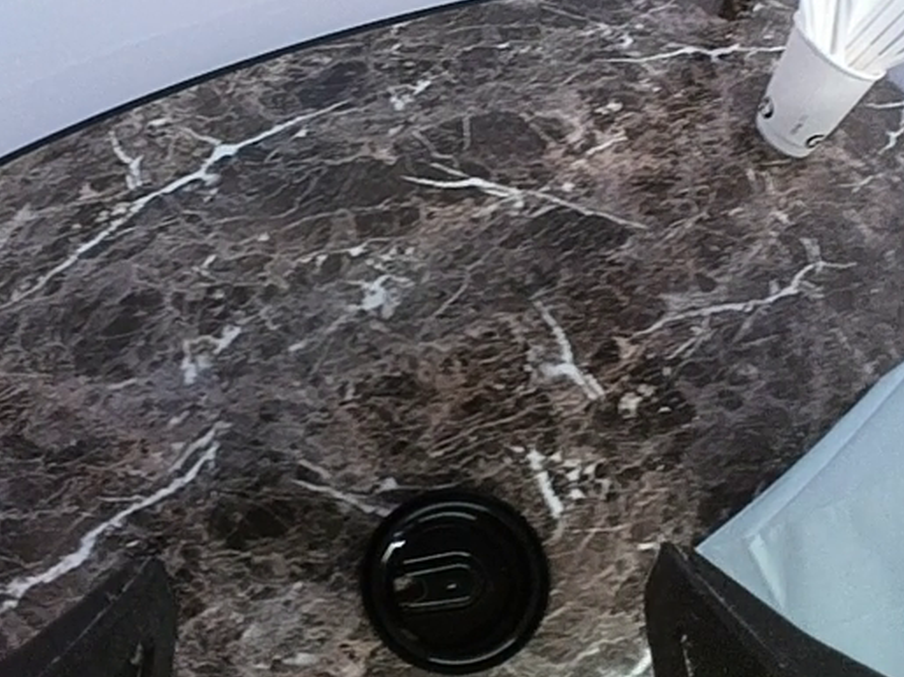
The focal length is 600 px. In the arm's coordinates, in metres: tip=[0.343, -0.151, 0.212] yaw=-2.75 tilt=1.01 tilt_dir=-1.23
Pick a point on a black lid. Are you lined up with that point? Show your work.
Black lid: pixel (455, 563)
Going straight down, the gripper lands at: (385, 619)
Gap right in the picture ≈ 0.034 m
Gap up in the picture ≈ 0.027 m
Picture right, in the arm's axes = (cos(yaw), sin(yaw)) = (cos(-2.75), sin(-2.75)) = (-0.924, -0.382)
Picture up, in the arm's axes = (-sin(yaw), cos(yaw)) = (0.382, -0.924)
Move = gap right × picture right + gap up × picture up = 0.034 × (-0.924, -0.382) + 0.027 × (0.382, -0.924) = (-0.021, -0.038) m
New position = tip + move = (0.343, -0.151) + (-0.021, -0.038) = (0.322, -0.189) m
Length of the move = √((-0.021)² + (-0.038)²) = 0.043 m
Lined up (within 0.02 m)? 0.043 ≥ 0.02, so no
